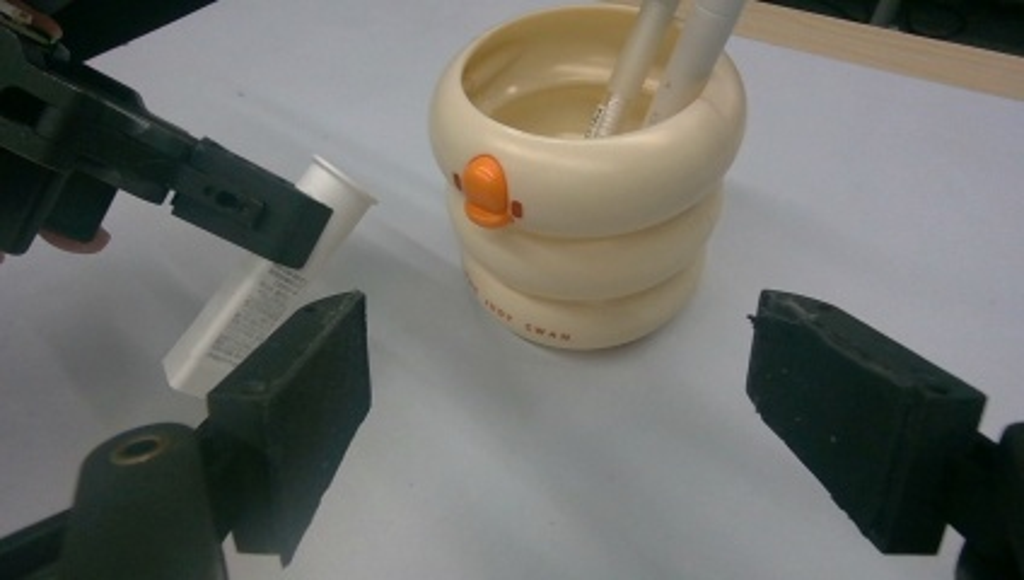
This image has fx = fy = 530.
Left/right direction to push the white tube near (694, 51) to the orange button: left.
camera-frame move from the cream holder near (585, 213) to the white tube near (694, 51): 3.1 centimeters to the right, 4.6 centimeters up and 0.0 centimeters forward
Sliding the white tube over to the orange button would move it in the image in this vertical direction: down.
